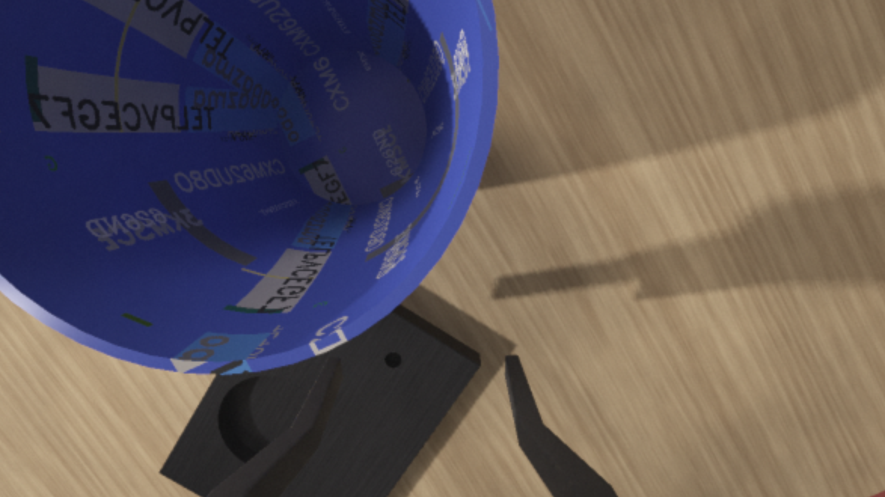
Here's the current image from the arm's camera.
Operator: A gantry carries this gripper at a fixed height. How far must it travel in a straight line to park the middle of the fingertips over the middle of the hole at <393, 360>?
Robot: 2 cm
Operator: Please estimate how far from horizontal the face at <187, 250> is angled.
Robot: 82 deg
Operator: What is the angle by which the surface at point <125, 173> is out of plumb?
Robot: 8 deg
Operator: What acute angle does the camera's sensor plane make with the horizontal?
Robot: 12 deg
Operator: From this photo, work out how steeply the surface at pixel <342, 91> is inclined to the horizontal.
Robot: 0 deg
